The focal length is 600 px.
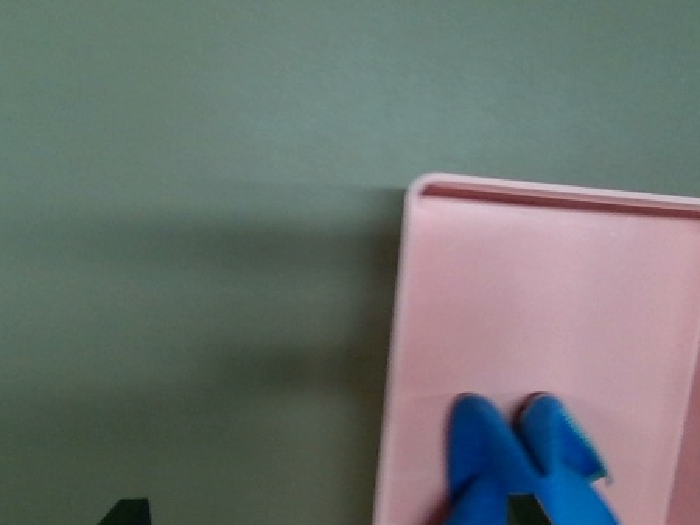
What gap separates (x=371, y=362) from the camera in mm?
426

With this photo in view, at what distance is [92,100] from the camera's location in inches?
15.74

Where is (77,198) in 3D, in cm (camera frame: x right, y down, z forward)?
(-18.2, -4.2, 40.9)

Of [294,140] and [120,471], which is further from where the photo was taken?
[120,471]

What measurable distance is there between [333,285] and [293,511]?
174mm

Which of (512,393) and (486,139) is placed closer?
(486,139)

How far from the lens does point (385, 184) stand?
40.8 centimetres

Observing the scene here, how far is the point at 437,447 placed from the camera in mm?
436

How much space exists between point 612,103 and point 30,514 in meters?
0.507

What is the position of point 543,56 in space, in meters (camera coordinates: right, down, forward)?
(0.128, -0.135, 0.397)

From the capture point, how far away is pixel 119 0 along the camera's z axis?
1.280ft

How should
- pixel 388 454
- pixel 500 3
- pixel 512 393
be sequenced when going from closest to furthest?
pixel 388 454 → pixel 500 3 → pixel 512 393

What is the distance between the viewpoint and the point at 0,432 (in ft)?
1.421

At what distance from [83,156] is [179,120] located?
0.069 meters

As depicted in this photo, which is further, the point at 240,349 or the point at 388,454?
the point at 240,349

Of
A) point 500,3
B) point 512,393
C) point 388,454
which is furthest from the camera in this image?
point 512,393

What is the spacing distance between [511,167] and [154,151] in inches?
9.38

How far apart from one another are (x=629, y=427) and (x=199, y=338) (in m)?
0.320

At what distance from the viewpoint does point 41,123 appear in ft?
1.318

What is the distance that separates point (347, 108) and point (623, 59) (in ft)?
0.610

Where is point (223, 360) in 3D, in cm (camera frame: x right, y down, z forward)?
(-8.9, 6.9, 42.6)

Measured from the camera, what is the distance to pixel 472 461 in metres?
0.412

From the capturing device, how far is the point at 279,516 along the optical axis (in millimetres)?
443
